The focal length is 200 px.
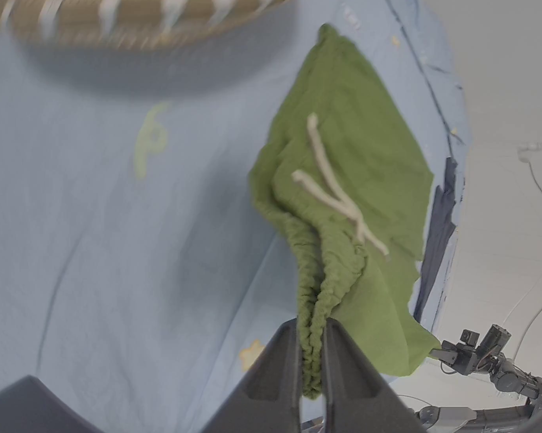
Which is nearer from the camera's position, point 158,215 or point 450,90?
point 158,215

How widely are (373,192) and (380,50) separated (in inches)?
11.43

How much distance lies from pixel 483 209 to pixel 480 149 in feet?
1.576

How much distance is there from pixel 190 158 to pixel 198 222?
0.048 metres

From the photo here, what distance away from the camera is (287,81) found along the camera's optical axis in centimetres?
18.1

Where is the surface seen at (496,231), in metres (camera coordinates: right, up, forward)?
(1.143, -0.081, 0.650)

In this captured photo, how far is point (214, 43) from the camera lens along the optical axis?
13.8cm

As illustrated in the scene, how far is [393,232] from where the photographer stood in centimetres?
30.0

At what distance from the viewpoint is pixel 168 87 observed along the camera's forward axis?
0.422 ft

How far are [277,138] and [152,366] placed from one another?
0.729 feet

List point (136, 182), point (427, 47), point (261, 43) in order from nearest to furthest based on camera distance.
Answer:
point (136, 182) < point (261, 43) < point (427, 47)

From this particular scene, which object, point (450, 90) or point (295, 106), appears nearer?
point (295, 106)

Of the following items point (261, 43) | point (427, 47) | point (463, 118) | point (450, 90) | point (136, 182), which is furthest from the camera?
point (463, 118)

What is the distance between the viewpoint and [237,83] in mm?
156

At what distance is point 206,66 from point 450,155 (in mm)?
981

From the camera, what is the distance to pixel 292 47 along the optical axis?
0.178 m

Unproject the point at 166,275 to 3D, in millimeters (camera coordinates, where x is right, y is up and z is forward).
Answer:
(-78, -43, 143)

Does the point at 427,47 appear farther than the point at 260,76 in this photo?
Yes

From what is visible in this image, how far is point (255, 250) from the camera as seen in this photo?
0.184m

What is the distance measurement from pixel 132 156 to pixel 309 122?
152 mm

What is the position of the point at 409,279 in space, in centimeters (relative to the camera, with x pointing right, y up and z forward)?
(31.2, -14.9, 38.7)

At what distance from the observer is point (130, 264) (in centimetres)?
12.9

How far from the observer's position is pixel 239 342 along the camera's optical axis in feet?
0.587
